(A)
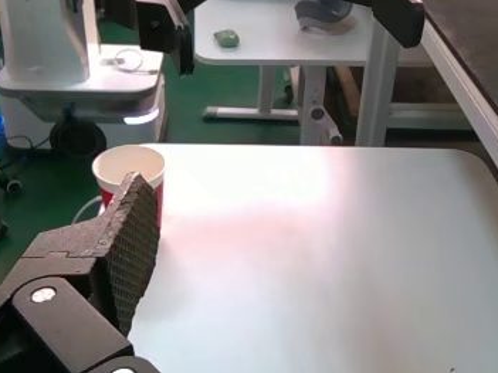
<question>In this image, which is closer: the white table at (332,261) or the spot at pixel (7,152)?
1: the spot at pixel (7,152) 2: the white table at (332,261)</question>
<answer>2</answer>
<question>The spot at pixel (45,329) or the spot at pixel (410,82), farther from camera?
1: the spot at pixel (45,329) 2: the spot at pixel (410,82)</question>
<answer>2</answer>
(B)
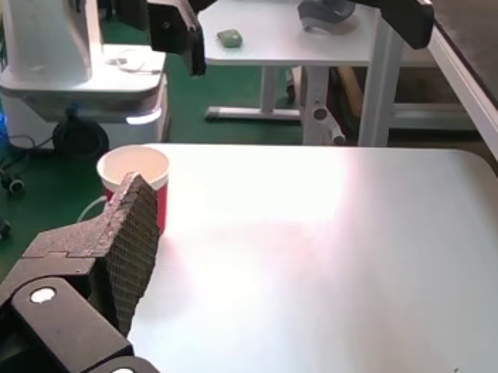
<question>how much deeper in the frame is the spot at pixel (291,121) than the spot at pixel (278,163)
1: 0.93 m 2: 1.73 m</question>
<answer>2</answer>
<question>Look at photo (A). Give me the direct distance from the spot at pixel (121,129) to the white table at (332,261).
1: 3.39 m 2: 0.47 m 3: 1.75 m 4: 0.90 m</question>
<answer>3</answer>
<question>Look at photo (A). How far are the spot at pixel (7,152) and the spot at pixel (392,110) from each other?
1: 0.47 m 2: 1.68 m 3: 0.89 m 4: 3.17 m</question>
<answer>2</answer>
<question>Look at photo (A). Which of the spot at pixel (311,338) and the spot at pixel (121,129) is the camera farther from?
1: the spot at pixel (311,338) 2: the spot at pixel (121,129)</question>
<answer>2</answer>
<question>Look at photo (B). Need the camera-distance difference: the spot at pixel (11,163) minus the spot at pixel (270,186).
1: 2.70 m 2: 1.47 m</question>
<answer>2</answer>
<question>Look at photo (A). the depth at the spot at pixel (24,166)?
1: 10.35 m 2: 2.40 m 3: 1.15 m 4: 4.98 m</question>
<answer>2</answer>
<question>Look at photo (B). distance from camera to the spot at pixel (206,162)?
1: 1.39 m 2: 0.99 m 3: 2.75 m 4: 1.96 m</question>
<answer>2</answer>
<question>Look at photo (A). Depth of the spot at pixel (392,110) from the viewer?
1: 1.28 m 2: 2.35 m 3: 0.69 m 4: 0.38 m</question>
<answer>1</answer>
